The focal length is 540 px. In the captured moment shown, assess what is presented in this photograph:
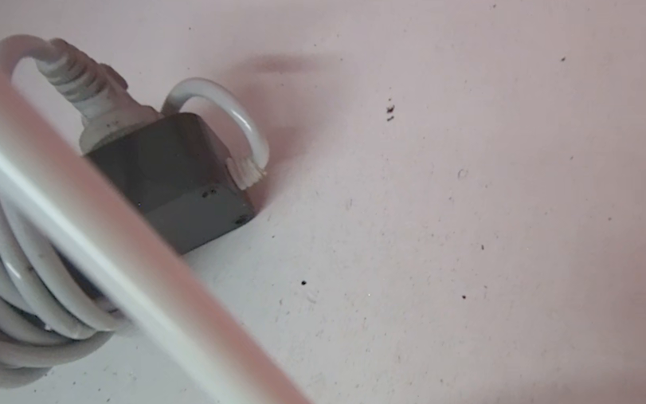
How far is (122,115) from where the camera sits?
0.729ft

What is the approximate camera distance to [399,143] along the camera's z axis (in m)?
0.225

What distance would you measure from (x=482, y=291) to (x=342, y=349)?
0.057 m

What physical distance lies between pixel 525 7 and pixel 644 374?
5.81 inches

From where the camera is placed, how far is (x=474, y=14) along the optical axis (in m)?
0.233

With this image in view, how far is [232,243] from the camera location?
245 mm

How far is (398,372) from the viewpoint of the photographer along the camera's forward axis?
18.9cm

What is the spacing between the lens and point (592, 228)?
0.175 meters

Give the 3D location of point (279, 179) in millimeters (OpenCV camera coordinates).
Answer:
(-17, -8, 248)

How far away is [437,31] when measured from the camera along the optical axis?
240 mm

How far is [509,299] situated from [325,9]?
0.167 metres

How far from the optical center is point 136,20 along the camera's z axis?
34.6 cm

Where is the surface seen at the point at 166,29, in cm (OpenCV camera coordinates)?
(-8.3, -8.9, 33.0)

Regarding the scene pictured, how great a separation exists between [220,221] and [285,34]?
103mm

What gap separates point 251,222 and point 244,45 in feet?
0.317

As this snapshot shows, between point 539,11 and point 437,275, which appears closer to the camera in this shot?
point 437,275

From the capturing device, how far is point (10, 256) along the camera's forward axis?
7.51 inches

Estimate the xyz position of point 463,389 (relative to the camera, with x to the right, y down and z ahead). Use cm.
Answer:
(4.9, 6.1, 17.5)
